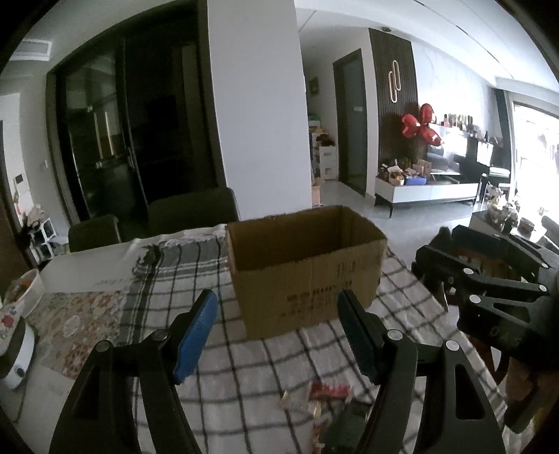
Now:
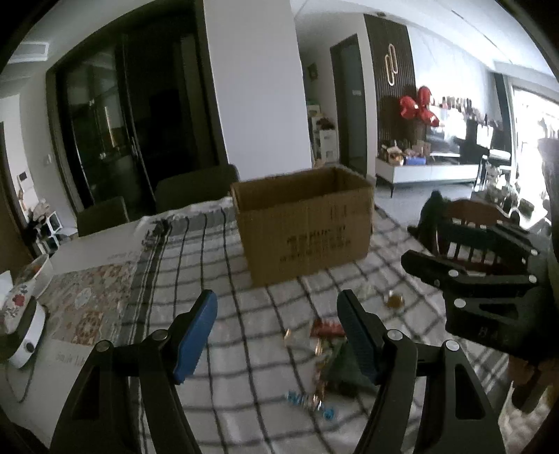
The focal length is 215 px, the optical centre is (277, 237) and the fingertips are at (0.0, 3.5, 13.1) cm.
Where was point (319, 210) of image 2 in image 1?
[324, 268]
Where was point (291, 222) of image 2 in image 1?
[292, 281]
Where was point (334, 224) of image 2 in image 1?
[340, 280]
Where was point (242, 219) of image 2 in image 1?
[238, 279]
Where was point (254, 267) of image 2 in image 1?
[251, 323]
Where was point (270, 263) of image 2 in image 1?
[268, 320]
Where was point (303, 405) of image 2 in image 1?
out of view
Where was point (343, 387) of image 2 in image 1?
[340, 450]
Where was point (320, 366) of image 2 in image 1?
[318, 430]
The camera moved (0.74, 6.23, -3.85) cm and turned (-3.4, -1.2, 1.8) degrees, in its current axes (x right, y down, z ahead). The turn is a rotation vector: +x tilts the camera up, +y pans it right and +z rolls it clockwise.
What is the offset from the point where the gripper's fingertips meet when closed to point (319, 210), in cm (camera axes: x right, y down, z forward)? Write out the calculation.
Same point in image 1: (324, 268)
Lens distortion: small
Corrected for the turn = (324, 268) rotated by (3.4, 1.2, -1.8) degrees = (329, 254)
Parallax in y = 254 − 210 = 44 px
Pixels from centre = 254 − 237 = 17 px
Depth = (focal length × move down − pixels from centre × move ahead) / parallax = (215 × 6.23 − 17 × (-3.85)) / 44 = (1339.45 − (-65.45)) / 44 = 1404.9 / 44 = 31.9 cm
Right of the camera ≈ 6.4 cm
Down from the camera ≈ -4.1 cm
From the fingertips = (right, down, depth) − fingertips = (6.4, -4.1, 31.9) − (0.0, 3.5, 13.1) = (6.4, -7.6, 18.8) cm
Would the fingertips close on that exact spot? no
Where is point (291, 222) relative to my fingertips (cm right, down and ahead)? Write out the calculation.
Same point in image 1: (292, 281)
Lens distortion: small
Corrected for the turn = (292, 281) rotated by (3.4, 1.2, -1.8) degrees = (298, 267)
Parallax in y = 267 − 222 = 45 px
Pixels from centre = 267 − 237 = 30 px
Depth = (focal length × move down − pixels from centre × move ahead) / parallax = (215 × 6.23 − 30 × (-3.85)) / 45 = (1339.45 − (-115.5)) / 45 = 1454.95 / 45 = 32.3 cm
Right of the camera = (x − centre x) × depth / focal length = (291 − 277) × 32.3 / 215 = 2.1 cm
Down from the camera = (y − centre y) × depth / focal length = (222 − 237) × 32.3 / 215 = -2.3 cm
From the fingertips = (right, down, depth) − fingertips = (2.1, -2.3, 32.3) − (0.0, 3.5, 13.1) = (2.1, -5.8, 19.2) cm
Would the fingertips close on that exact spot? no
